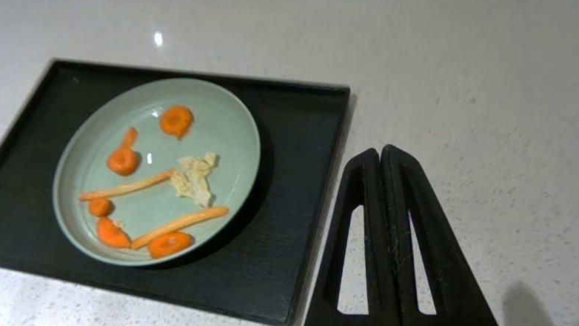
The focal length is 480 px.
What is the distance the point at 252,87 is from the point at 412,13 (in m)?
0.18

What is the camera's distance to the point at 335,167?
41.6 cm

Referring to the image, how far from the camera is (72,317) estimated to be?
0.39 m

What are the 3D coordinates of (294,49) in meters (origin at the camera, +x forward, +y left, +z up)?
(0.502, -0.006, 0.117)

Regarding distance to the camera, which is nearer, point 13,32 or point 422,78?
point 422,78

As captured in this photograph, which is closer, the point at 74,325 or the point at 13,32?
the point at 74,325

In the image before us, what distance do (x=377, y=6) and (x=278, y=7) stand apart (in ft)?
0.36

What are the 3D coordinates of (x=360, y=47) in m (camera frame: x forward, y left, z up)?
(0.486, -0.072, 0.116)

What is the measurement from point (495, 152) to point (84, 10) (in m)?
0.48

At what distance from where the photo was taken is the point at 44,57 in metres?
0.56

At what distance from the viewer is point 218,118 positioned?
47.1cm

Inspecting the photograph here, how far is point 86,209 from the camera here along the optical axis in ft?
1.45

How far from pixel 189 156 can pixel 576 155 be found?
0.34 metres

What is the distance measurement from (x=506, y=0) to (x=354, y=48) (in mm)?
168

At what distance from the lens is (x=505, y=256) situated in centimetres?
34.8

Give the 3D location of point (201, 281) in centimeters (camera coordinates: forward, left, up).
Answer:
(38.2, 6.9, -9.4)

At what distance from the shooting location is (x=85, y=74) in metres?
0.54

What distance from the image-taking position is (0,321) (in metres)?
0.40

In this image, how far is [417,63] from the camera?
46.0cm

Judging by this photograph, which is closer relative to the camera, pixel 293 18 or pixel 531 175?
pixel 531 175

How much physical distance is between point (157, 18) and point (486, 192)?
1.317 feet
